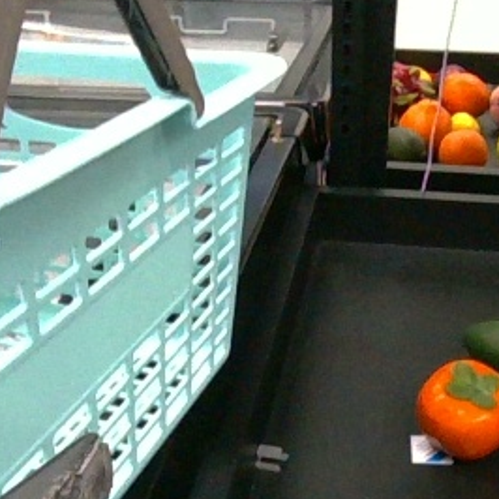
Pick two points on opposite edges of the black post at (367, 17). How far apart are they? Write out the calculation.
Physical span: about 7.3 cm
Edges: (335, 17), (395, 18)
Span in pixels = sqrt((395 - 335)^2 + (18 - 17)^2) = 60 px
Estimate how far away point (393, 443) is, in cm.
66.5
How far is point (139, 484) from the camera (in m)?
0.42
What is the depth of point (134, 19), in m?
0.28
